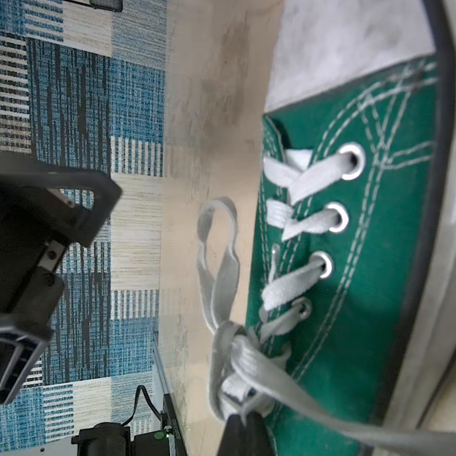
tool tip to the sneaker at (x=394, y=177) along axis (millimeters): 19
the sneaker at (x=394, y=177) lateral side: right
